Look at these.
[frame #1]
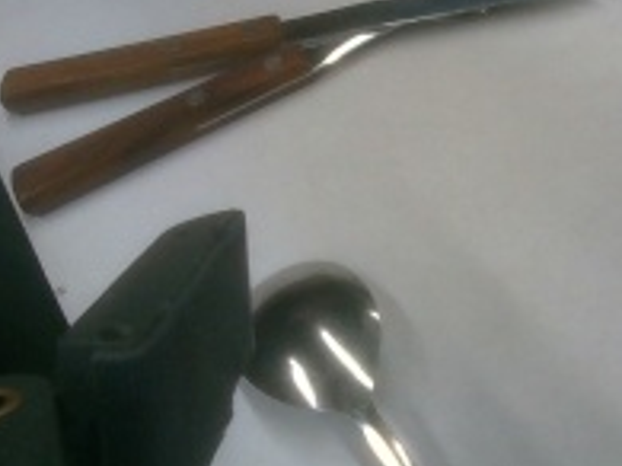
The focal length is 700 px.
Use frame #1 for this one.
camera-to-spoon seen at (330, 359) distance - 6.6 inches
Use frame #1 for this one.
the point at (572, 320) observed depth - 6.6 inches
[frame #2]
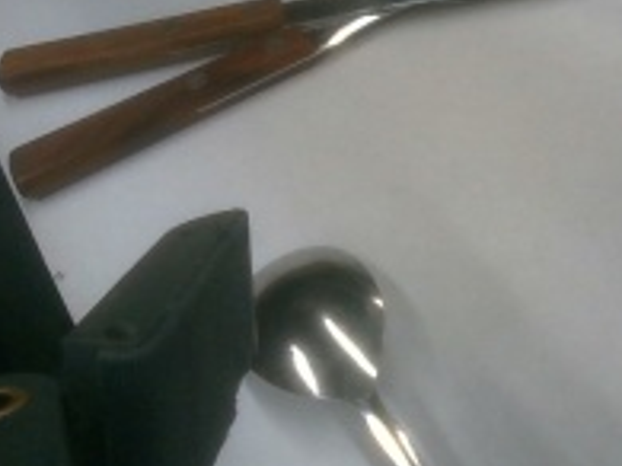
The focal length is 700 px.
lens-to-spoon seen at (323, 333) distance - 6.5 inches
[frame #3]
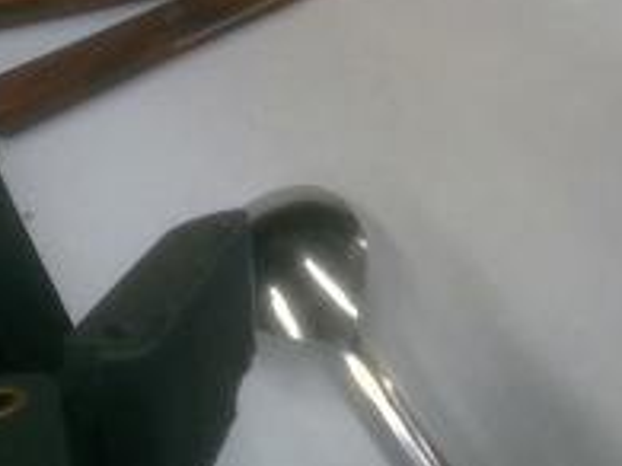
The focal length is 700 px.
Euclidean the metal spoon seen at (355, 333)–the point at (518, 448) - 1.7 inches
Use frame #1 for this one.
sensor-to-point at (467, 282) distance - 7.1 inches
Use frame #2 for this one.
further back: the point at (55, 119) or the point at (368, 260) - the point at (55, 119)
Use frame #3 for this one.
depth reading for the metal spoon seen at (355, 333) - 6.1 inches
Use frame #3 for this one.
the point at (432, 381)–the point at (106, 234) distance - 3.7 inches
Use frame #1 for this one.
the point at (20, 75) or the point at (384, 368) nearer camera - the point at (384, 368)
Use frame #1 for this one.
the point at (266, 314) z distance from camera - 7.1 inches
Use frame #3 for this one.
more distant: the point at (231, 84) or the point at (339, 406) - the point at (231, 84)
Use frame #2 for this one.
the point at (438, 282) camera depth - 7.0 inches
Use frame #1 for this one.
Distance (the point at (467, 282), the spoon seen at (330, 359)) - 1.7 inches
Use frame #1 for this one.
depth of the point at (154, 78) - 9.4 inches
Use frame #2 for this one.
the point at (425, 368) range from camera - 6.6 inches
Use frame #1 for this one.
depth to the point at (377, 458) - 6.4 inches
